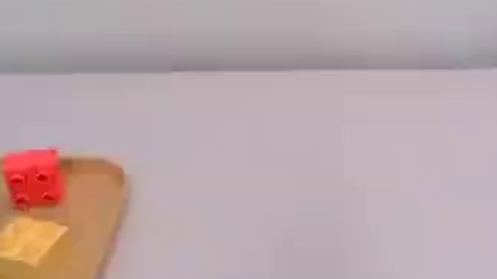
Check whether the width of the bright red brick at (33, 178) is under 17 mm. (yes/no)
no
depth from camera for the pale yellow brick at (23, 245)
338 mm
How far away does the bright red brick at (33, 178) sit from the point where this was shot?
386 mm
